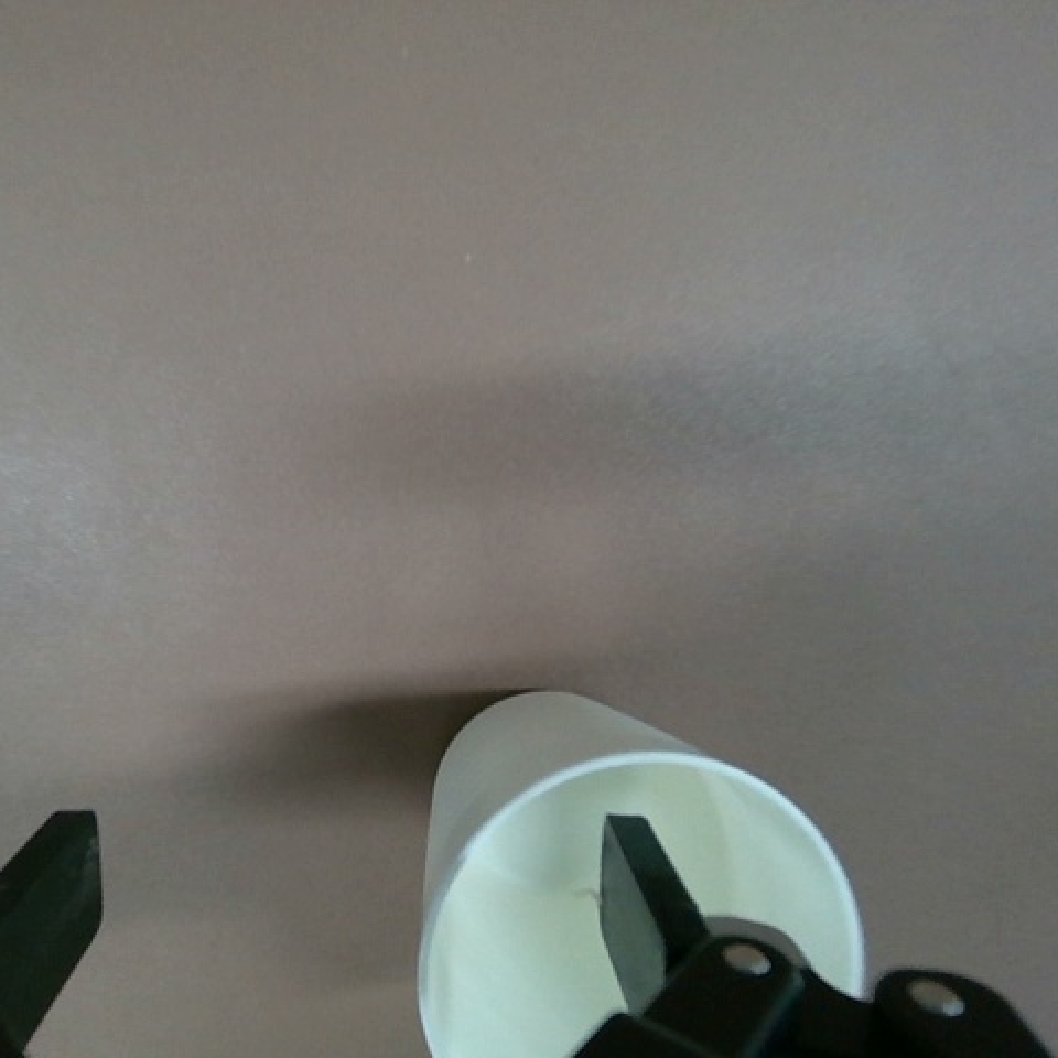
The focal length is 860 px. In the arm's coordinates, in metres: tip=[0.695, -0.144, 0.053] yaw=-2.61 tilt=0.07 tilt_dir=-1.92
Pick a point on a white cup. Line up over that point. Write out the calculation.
White cup: at (516, 979)
Spot straight below the gripper: (352, 767)
Offset right in the image: about 0.035 m
Offset up in the image: about -0.037 m
Image right, in the arm's axes = (cos(yaw), sin(yaw)) = (cos(-2.61), sin(-2.61)) = (-0.862, -0.507)
Image up, in the arm's axes = (-sin(yaw), cos(yaw)) = (0.507, -0.862)
Move = offset right * image right + offset up * image up = 0.035 * (-0.862, -0.507) + (-0.037) * (0.507, -0.862) = (-0.049, 0.014) m
Target = tip + move = (0.695, -0.144) + (-0.049, 0.014) = (0.646, -0.130) m
Distance to move = sqrt((-0.049)^2 + 0.014^2) = 0.051 m
Lined up already (within 0.02 m)? 0.051 >= 0.02, so no
